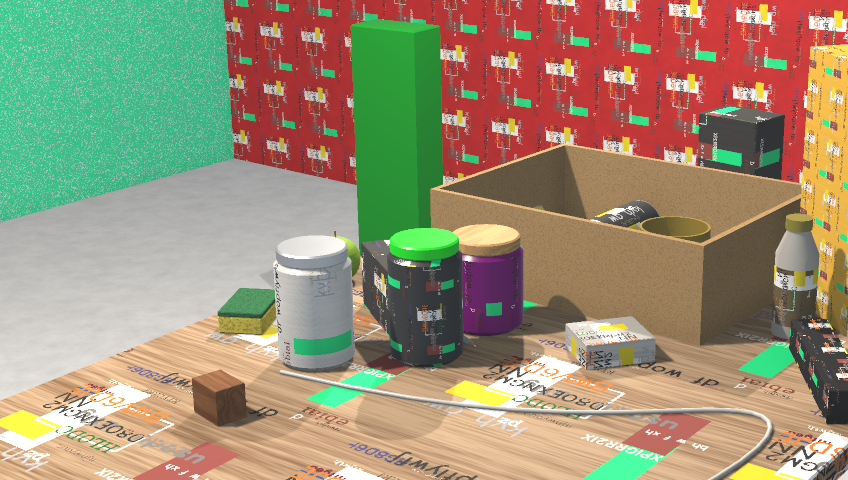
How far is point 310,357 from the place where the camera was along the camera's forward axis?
1.54 metres

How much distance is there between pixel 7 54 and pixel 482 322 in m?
3.50

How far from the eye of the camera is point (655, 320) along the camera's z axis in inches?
64.15

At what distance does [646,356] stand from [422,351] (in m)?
0.25

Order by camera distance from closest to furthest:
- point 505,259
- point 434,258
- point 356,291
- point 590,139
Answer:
1. point 434,258
2. point 505,259
3. point 356,291
4. point 590,139

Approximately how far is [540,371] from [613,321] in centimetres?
11.8

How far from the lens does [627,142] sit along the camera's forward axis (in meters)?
4.34

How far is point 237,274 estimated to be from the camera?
4238 millimetres

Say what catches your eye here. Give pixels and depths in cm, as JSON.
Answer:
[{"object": "bottle", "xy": [795, 275], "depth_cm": 158.5}]

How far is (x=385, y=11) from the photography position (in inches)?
191.40

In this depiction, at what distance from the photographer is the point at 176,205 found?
4.97 meters

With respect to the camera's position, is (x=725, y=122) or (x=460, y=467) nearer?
(x=460, y=467)

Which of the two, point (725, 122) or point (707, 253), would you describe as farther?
point (725, 122)

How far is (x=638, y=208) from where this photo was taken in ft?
6.21

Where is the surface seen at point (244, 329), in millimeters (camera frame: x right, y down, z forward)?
(-213, 106, 1661)

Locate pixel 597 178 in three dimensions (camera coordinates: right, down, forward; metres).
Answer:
(0.247, -0.088, 1.993)

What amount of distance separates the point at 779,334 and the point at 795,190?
0.26 meters

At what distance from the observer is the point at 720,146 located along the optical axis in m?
1.92
